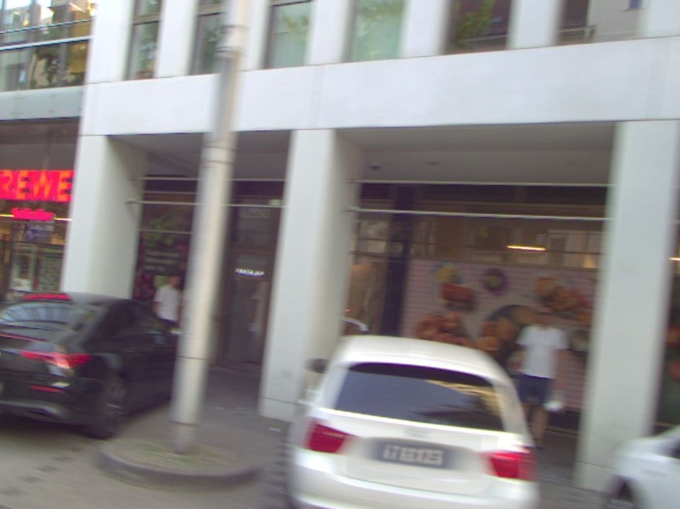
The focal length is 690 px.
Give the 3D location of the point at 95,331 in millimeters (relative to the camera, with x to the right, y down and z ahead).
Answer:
(-2543, 759, 6950)

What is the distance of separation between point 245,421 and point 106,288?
3847 millimetres

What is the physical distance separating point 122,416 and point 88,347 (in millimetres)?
1007

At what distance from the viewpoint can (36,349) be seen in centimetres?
620

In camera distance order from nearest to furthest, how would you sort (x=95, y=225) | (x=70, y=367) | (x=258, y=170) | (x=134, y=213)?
1. (x=70, y=367)
2. (x=95, y=225)
3. (x=134, y=213)
4. (x=258, y=170)

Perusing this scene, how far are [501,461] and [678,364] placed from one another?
7140 mm

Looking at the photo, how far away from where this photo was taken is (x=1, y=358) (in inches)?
243

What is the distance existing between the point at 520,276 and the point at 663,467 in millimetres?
6741

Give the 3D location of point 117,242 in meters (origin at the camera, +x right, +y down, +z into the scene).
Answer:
(-3.74, -0.20, 11.36)

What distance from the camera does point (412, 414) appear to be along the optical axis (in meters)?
4.64

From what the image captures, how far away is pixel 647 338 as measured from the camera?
7.44m

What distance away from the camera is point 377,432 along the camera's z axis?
4.55m

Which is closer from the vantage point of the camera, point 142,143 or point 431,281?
point 142,143

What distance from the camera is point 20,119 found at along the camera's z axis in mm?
12071

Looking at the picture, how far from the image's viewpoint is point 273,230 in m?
15.7

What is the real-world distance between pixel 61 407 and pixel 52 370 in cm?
36

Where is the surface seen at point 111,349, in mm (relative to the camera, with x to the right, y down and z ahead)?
(-2385, 942, 6966)

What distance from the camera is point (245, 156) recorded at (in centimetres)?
1153

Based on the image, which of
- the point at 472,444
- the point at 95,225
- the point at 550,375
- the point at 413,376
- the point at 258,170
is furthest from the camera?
the point at 258,170

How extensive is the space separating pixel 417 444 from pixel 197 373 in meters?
2.54

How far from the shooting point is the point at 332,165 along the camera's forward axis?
933 cm

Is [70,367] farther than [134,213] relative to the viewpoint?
No

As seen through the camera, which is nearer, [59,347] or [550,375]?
[59,347]
